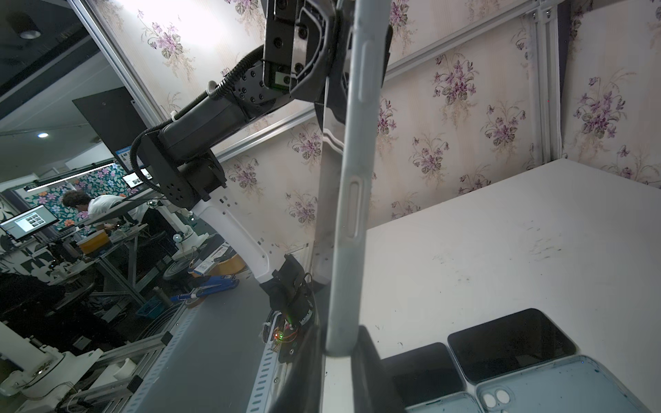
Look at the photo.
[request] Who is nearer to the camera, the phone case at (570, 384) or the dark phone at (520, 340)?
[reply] the phone case
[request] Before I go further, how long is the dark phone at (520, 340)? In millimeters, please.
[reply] 146 millimeters
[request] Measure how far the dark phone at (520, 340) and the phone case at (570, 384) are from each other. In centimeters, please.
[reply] 6.1 centimeters
